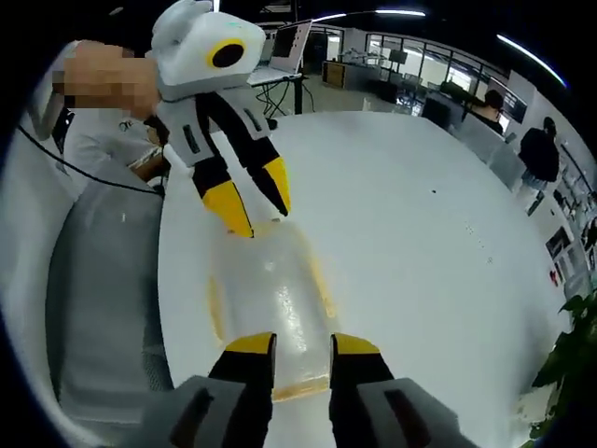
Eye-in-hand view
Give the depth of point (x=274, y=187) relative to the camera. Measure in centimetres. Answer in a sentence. I'd say 15.6 centimetres.
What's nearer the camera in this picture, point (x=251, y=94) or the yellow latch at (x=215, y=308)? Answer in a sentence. The closer one is point (x=251, y=94).
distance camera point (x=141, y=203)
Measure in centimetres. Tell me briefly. Somewhere near 30.1 centimetres.
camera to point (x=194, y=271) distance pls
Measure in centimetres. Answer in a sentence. Its depth is about 26.6 centimetres.
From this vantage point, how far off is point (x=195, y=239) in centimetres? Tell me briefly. 29.9 centimetres or so.
